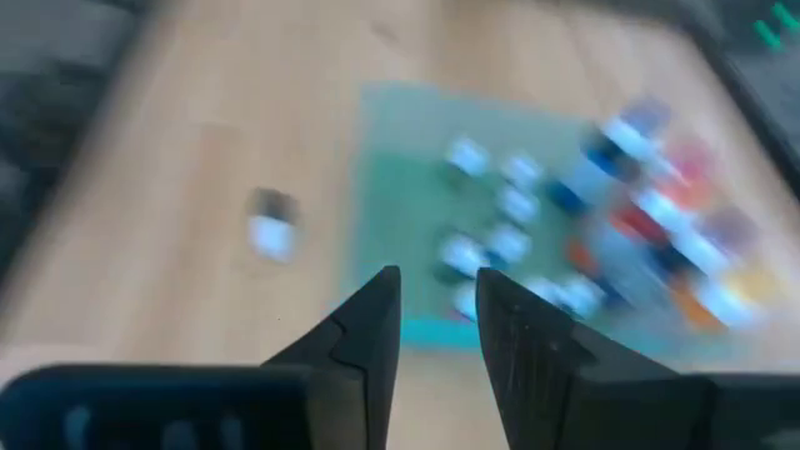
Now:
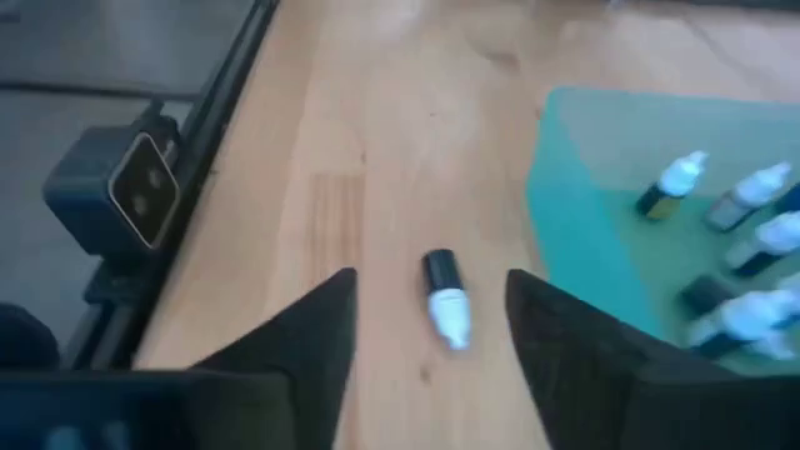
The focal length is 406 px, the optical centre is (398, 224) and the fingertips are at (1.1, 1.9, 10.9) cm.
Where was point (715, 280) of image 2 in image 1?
[458, 227]
